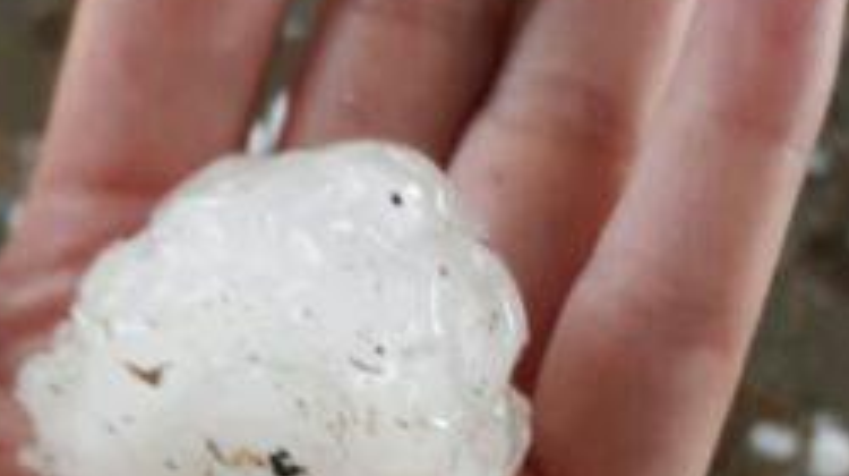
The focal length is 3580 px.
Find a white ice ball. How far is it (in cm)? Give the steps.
Position in the image: (293, 379)
Edges: (28, 453), (524, 324)
Span in the image = √((524 − 28)² + (453 − 324)²) = 513 px
Actual span ≈ 4.8 cm
Distance from the camera = focal length × actual span ÷ span in the image = 3580 × 4.8 ÷ 513 = 33.5 cm
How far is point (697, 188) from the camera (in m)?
0.36
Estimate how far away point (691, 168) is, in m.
0.36
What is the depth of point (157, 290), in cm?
34.1
